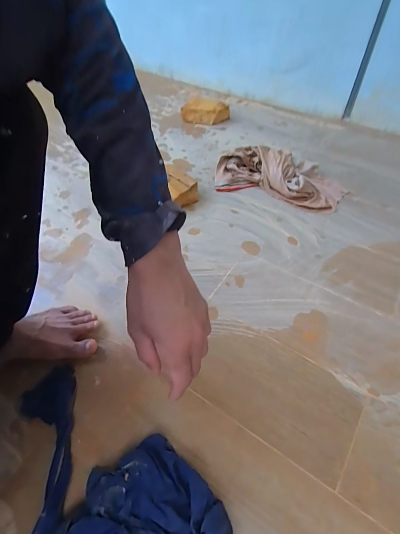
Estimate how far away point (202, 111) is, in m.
0.951
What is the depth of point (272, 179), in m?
0.732
